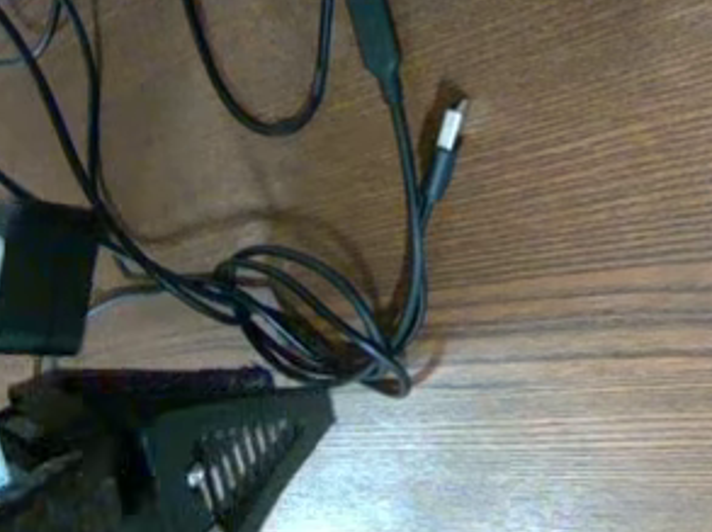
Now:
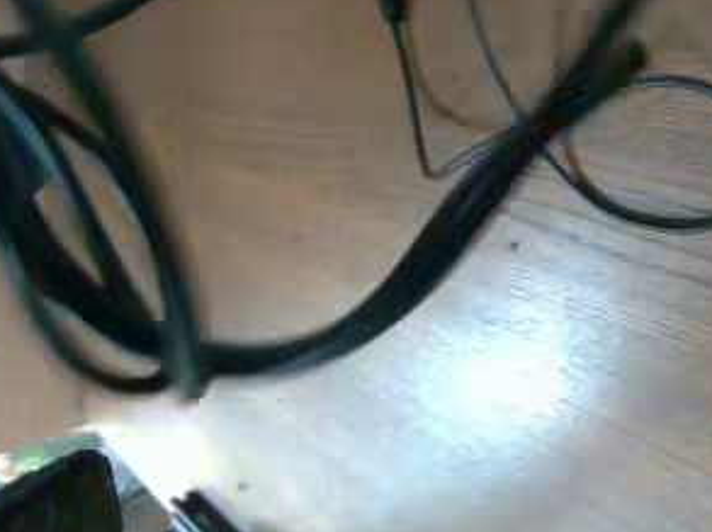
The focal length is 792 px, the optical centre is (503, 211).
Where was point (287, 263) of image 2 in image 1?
hidden
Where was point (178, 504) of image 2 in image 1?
out of view
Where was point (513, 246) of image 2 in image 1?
hidden
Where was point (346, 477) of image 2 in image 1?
out of view
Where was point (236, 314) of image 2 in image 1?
out of view
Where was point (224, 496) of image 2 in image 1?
out of view
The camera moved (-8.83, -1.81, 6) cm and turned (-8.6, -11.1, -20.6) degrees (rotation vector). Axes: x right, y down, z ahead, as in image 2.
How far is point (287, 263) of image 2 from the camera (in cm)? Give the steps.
Same point in image 1: hidden, so can't triangulate
Depth by eye: about 48.3 cm
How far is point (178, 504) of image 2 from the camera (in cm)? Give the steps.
Same point in image 1: out of view, so can't triangulate
Depth by eye: about 68.9 cm
